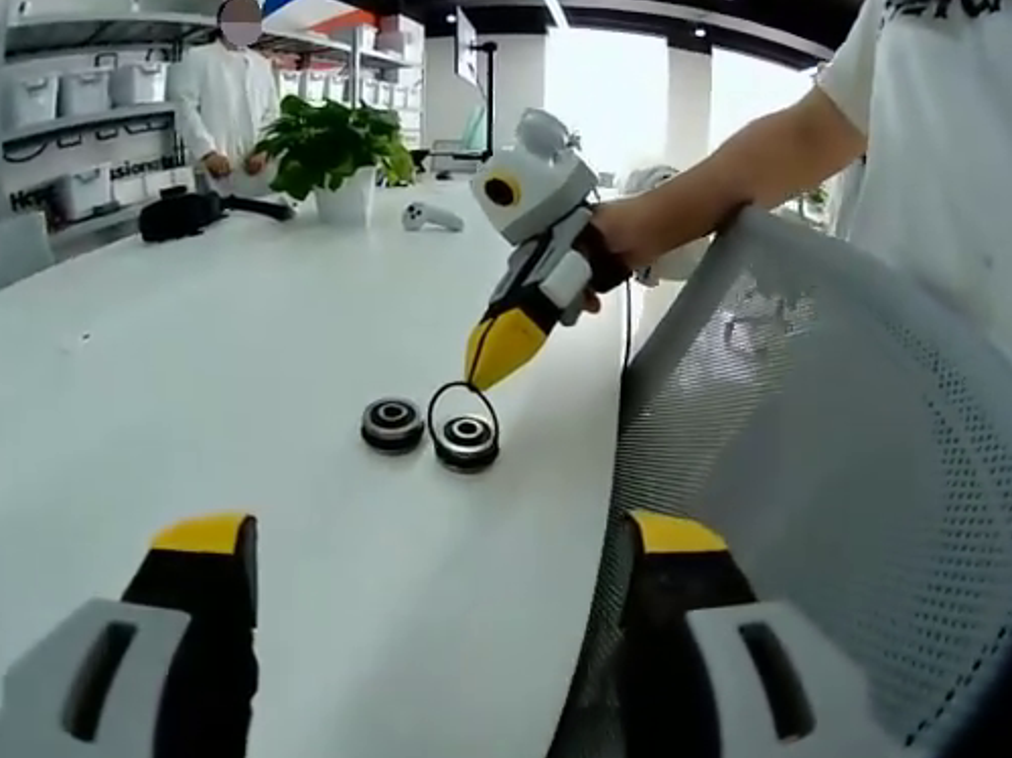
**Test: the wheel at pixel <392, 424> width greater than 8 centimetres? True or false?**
False.

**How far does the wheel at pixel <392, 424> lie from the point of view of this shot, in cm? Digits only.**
27.9

